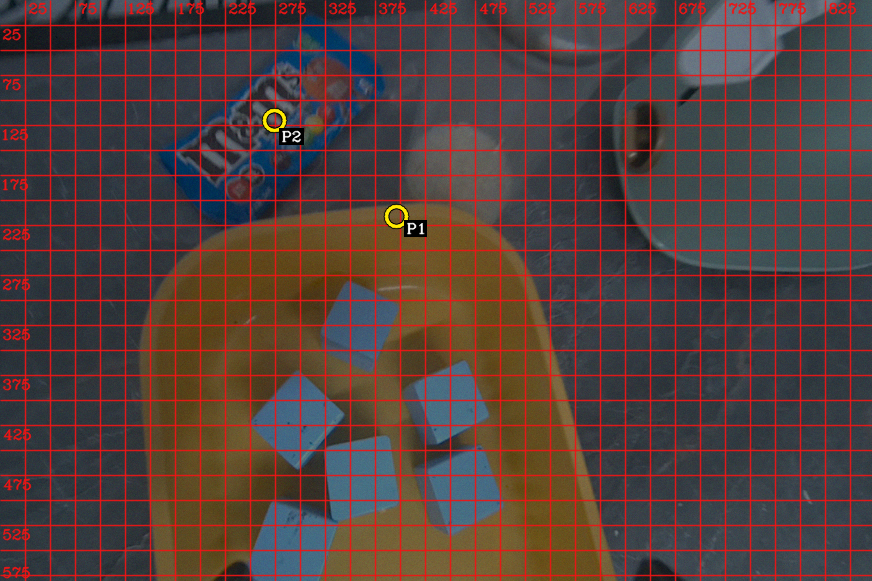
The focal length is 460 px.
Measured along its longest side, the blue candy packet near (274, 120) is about 133 millimetres.
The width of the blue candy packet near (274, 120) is 56 millimetres.
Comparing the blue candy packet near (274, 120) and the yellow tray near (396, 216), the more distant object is the blue candy packet.
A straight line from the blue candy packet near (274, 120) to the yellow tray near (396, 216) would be 114 millimetres long.
